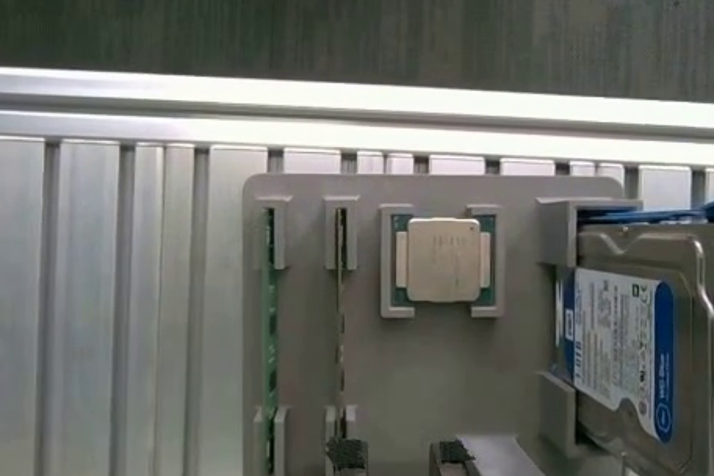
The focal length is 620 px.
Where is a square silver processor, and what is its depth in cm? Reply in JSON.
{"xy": [443, 252], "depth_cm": 31.9}
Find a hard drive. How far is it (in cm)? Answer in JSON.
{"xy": [680, 387], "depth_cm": 21.5}
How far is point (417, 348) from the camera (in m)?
0.332
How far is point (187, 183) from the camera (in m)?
0.333
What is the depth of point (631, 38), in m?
1.233
